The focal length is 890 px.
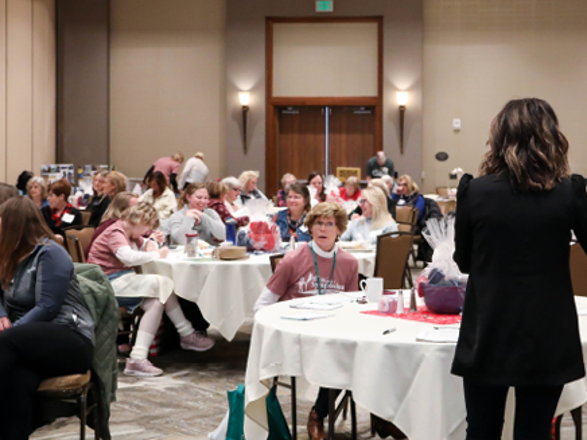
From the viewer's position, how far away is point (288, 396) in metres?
5.28

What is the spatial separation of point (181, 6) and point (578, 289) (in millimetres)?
12251

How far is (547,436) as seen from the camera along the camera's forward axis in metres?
2.50

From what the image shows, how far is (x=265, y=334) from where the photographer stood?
344 cm

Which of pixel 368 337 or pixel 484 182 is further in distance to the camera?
pixel 368 337

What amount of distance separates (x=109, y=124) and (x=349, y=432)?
1312 cm

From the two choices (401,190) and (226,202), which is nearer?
(226,202)

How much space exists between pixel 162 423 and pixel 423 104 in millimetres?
11921

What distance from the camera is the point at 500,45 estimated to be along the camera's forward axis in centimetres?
1560

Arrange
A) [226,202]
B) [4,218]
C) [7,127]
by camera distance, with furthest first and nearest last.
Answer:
1. [7,127]
2. [226,202]
3. [4,218]

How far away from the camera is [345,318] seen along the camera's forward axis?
3.61 metres

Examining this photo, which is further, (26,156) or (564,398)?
(26,156)

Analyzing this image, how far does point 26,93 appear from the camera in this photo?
15.6 metres

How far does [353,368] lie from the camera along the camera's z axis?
10.5 feet

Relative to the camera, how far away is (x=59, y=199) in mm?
8448

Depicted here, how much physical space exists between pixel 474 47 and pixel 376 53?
177 cm

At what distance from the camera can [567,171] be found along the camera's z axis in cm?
245

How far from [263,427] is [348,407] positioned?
1.35m

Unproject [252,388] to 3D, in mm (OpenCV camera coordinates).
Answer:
(-158, 656, 3489)

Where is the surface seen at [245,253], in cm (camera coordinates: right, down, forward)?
(-33, 23, 621)

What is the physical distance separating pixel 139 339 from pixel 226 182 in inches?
214

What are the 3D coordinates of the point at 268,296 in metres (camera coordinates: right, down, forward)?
(-0.12, 0.39, 4.52)

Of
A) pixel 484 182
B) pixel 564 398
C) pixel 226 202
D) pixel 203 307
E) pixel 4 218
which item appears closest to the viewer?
pixel 484 182
